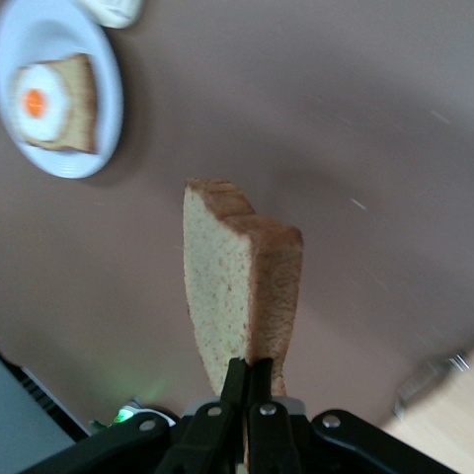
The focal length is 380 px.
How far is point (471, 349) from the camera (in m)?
0.38
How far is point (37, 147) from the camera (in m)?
0.51
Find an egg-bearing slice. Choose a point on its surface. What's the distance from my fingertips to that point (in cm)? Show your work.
Where the fingertips would meet: at (251, 377), depth ≈ 16.4 cm
Egg-bearing slice: at (40, 103), depth ≈ 47.1 cm
Ahead = object depth - fingertip depth = 47.1 - 16.4 = 30.7 cm
Right of the fingertips ≈ -28.3 cm
Down from the fingertips ≈ -22.8 cm
Total distance = √(ahead² + right² + down²) = √(30.7² + (-28.3)² + (-22.8)²) = 47.6 cm
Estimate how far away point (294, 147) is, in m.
0.40
